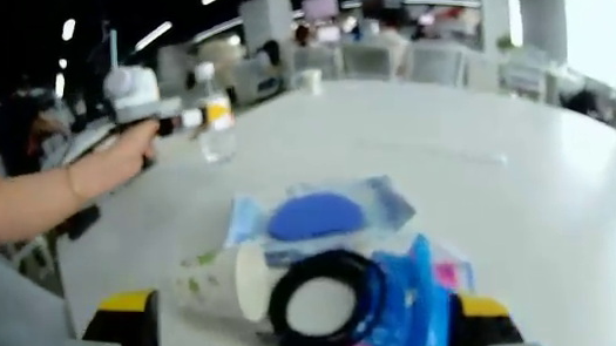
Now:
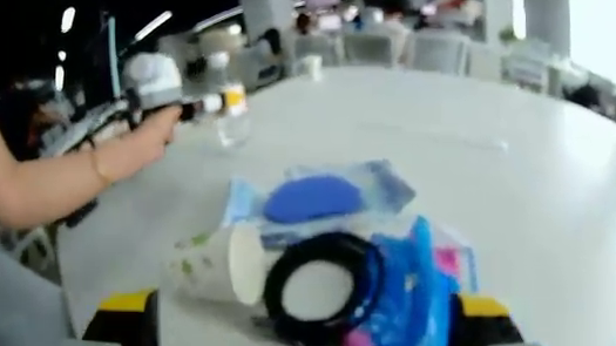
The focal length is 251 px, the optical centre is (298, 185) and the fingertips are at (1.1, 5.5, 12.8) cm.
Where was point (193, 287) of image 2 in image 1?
[200, 305]
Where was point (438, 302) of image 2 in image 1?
[437, 316]
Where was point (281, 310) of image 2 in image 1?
[286, 326]
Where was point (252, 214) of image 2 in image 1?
[256, 231]
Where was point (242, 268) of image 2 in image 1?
[248, 286]
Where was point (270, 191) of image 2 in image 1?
[273, 209]
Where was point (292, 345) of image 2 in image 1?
out of view
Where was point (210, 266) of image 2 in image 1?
[216, 284]
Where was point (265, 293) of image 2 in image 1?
[270, 310]
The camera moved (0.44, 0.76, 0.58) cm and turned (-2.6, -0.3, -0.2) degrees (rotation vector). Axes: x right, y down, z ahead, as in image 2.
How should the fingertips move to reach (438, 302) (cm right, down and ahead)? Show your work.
Match in image 1: (437, 316)
Lens distortion: too large to triangulate
Depth by eye ≈ 14.0 cm
Right of the camera ≈ 9.6 cm
Down from the camera ≈ 8.1 cm
From the fingertips = (right, down, depth) − fingertips = (9.6, 8.1, 14.0) − (1.1, 5.5, 12.8) = (8.5, 2.6, 1.2) cm
Would closing now pinch that exact spot? no
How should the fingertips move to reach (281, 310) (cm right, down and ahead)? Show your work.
Match in image 1: (286, 326)
Lens distortion: too large to triangulate
Depth by eye ≈ 18.5 cm
Right of the camera ≈ -1.4 cm
Down from the camera ≈ 10.1 cm
From the fingertips = (right, down, depth) − fingertips = (-1.4, 10.1, 18.5) − (1.1, 5.5, 12.8) = (-2.5, 4.6, 5.7) cm
Would closing now pinch that exact spot? no
